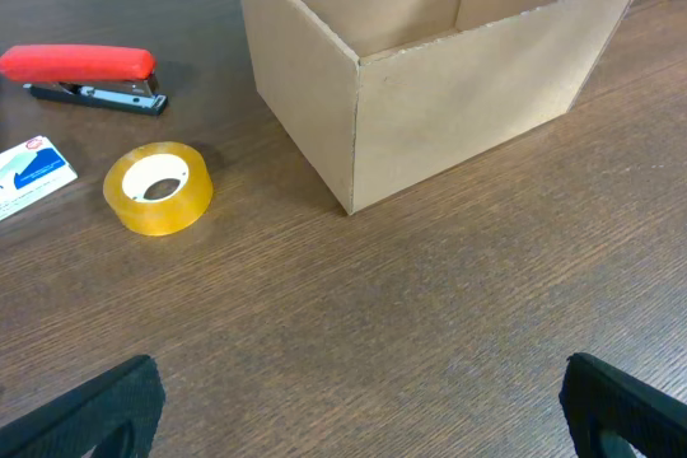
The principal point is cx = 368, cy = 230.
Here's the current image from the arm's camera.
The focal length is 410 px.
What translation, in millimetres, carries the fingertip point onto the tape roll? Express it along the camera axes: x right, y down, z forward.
(-118, -73, 149)
